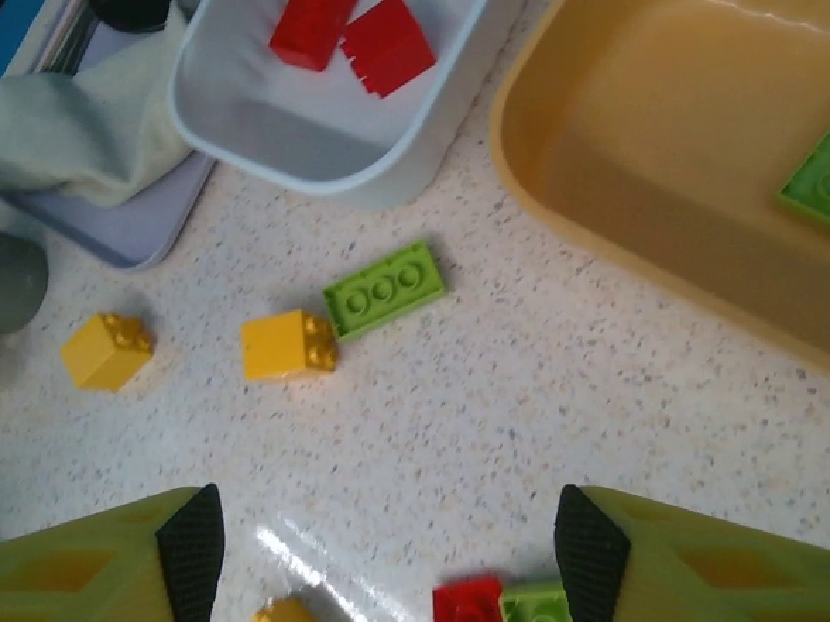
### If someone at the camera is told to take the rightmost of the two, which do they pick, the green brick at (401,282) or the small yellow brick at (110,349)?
the green brick

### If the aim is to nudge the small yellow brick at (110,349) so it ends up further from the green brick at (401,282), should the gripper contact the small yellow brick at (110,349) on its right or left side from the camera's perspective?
right

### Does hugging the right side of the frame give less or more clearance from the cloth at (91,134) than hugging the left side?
more

